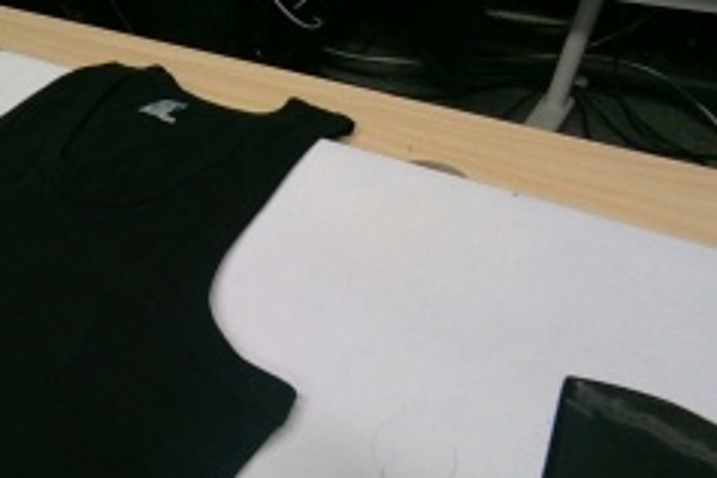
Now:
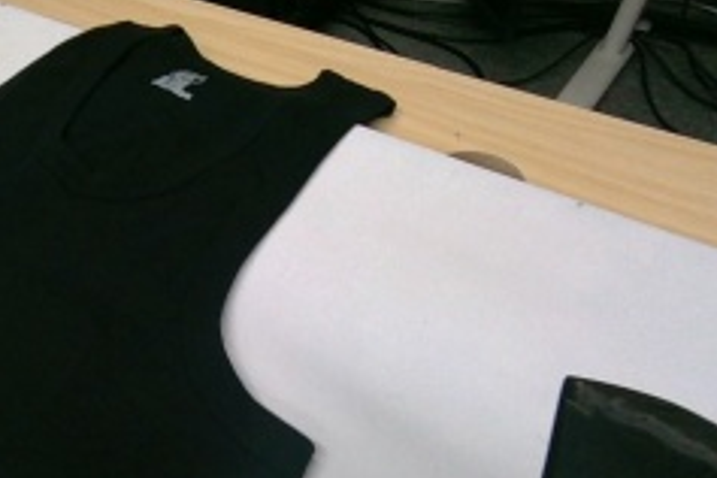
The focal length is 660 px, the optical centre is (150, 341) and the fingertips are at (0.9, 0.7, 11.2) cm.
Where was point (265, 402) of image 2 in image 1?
[252, 360]
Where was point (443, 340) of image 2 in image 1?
[405, 305]
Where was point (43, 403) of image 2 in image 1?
[52, 371]
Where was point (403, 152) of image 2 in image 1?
[362, 159]
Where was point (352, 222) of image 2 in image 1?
[320, 215]
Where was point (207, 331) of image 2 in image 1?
[197, 306]
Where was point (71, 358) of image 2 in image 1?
[76, 333]
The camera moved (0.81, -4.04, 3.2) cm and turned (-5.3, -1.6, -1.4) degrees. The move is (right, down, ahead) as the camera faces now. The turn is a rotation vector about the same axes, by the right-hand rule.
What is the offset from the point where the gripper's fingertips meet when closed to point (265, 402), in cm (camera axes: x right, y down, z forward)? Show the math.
In image 1: (252, 360)
Lens distortion: small
Corrected for the turn = (252, 360) rotated by (5.3, 1.6, 1.4) degrees = (271, 302)
Shift in y = 302 - 402 = -100 px
Pixels from centre = 302 - 341 = -39 px
Depth = (focal length * move down - pixels from centre * move ahead) / shift = (660 * (-4.04) - (-39) * 3.2) / (-100) = (-2666.4 - (-124.8)) / (-100) = -2541.6 / (-100) = 25.4 cm
Right of the camera = (x - centre x) * depth / focal length = (265 - 150) * 25.4 / 660 = 4.4 cm
Down from the camera = (y - centre y) * depth / focal length = (402 - 341) * 25.4 / 660 = 2.3 cm
Offset = (right, down, depth) - fingertips = (4.4, 2.3, 25.4) - (0.9, 0.7, 11.2) = (3.5, 1.6, 14.2) cm
Between the fingers? no
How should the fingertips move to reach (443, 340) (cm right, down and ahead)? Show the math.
In image 1: (405, 305)
Lens distortion: small
Corrected for the turn = (405, 305) rotated by (5.3, 1.6, 1.4) degrees = (430, 249)
Shift in y = 249 - 340 = -91 px
Pixels from centre = 249 - 341 = -92 px
Depth = (focal length * move down - pixels from centre * move ahead) / shift = (660 * (-4.04) - (-92) * 3.2) / (-91) = (-2666.4 - (-294.4)) / (-91) = -2372 / (-91) = 26.1 cm
Right of the camera = (x - centre x) * depth / focal length = (443 - 150) * 26.1 / 660 = 11.6 cm
Down from the camera = (y - centre y) * depth / focal length = (340 - 341) * 26.1 / 660 = 0.0 cm
Offset = (right, down, depth) - fingertips = (11.6, 0.0, 26.1) - (0.9, 0.7, 11.2) = (10.7, -0.7, 14.9) cm
Between the fingers? no
